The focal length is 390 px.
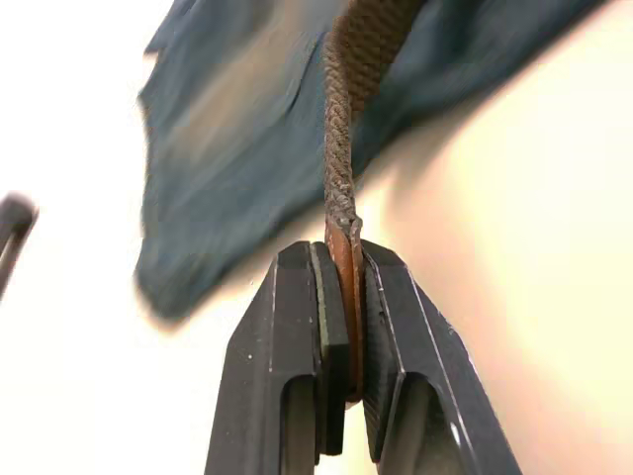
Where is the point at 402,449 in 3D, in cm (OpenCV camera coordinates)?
(1.4, 3.5, 6.3)

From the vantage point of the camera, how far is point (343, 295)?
7.2cm

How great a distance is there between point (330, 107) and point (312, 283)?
55mm

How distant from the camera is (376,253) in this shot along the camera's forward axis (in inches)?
3.10

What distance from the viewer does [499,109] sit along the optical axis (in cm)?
13.1

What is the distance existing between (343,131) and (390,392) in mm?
63

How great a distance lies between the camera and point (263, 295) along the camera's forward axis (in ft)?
0.233

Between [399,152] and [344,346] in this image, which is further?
[399,152]

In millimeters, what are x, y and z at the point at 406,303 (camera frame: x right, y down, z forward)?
(15, 12, 67)

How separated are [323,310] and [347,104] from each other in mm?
61

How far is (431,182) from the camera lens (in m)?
0.139

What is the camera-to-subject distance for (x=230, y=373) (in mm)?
61

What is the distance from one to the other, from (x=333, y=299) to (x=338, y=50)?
8.0 centimetres

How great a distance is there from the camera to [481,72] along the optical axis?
135mm

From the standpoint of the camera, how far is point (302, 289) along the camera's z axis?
68mm

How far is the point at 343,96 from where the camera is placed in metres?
0.104

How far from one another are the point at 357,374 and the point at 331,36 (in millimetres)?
95

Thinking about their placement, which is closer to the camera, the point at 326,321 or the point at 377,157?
the point at 326,321

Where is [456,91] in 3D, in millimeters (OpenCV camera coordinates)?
(50, -52, 139)

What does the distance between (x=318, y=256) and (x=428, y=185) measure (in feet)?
0.254
